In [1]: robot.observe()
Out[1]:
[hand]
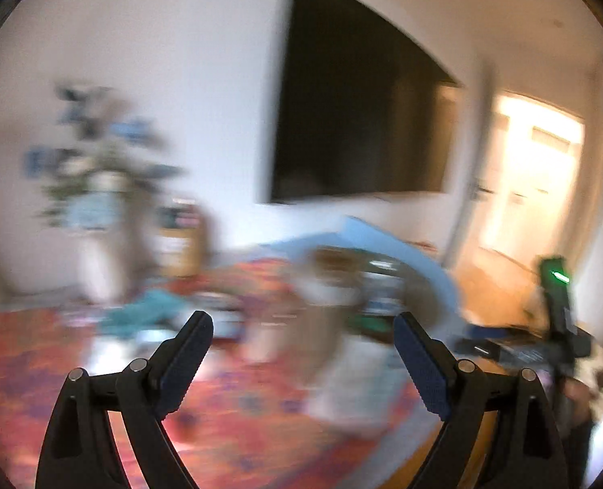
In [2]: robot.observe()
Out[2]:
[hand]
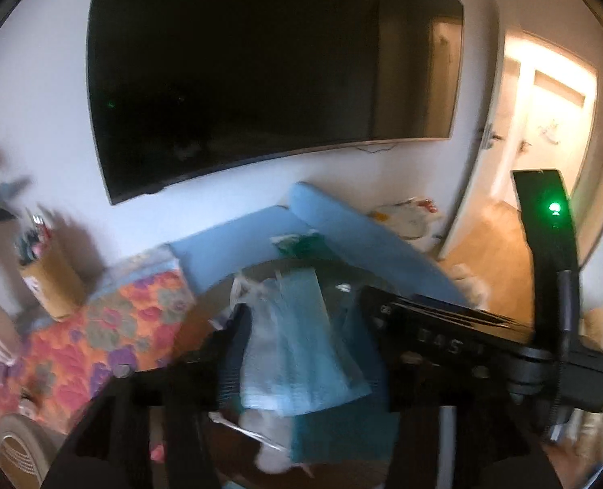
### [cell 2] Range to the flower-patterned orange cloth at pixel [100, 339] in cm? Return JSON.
{"result_cm": 24.9}

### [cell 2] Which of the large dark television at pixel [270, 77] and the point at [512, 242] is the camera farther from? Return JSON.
{"result": "point at [512, 242]"}

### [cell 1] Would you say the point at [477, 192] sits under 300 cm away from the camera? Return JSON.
{"result": true}

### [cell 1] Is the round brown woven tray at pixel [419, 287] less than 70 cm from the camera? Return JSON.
{"result": true}

